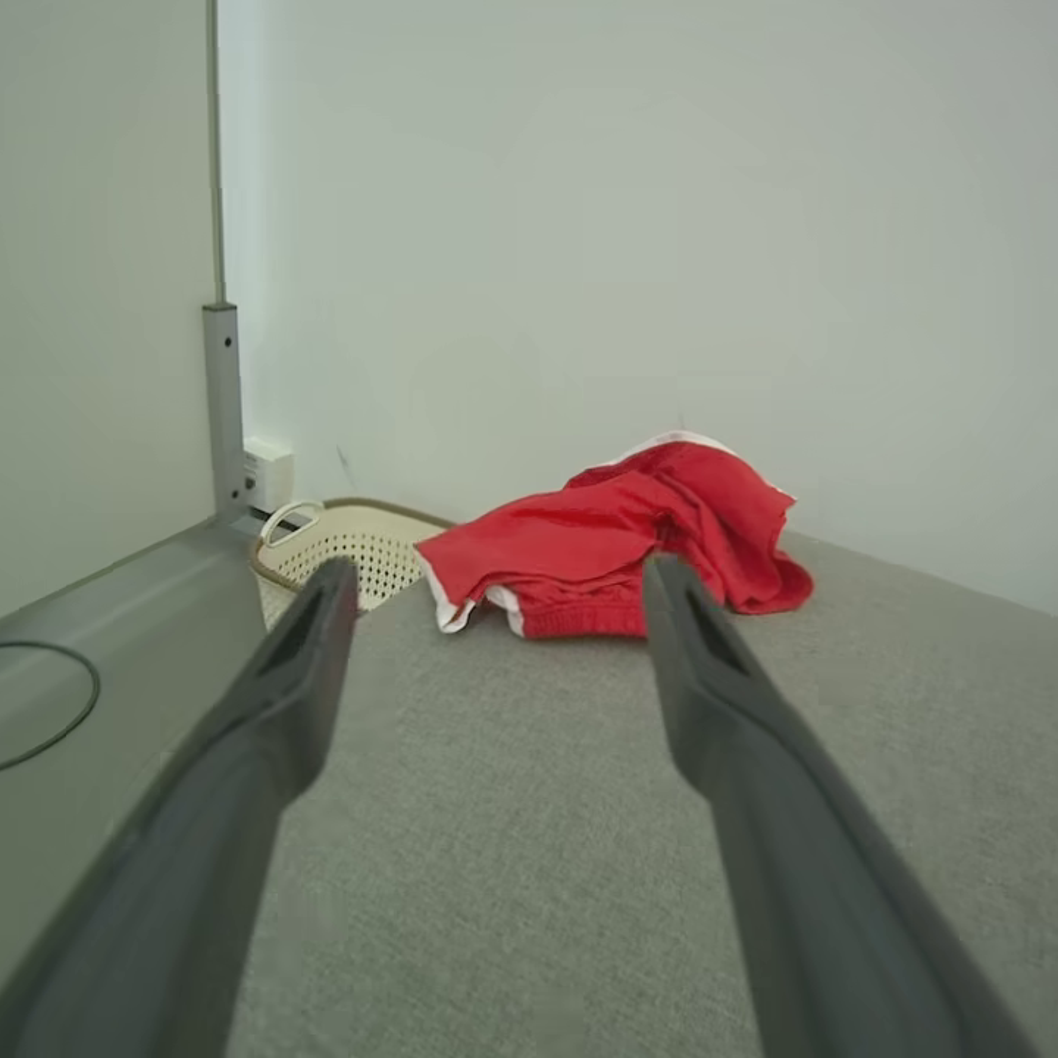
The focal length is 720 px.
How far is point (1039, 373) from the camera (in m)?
0.57
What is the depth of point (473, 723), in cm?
33.5
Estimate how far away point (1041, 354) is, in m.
0.57
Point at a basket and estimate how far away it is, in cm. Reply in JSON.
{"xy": [362, 531], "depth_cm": 92.8}
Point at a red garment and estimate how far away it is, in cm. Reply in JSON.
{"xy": [551, 553], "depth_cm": 42.1}
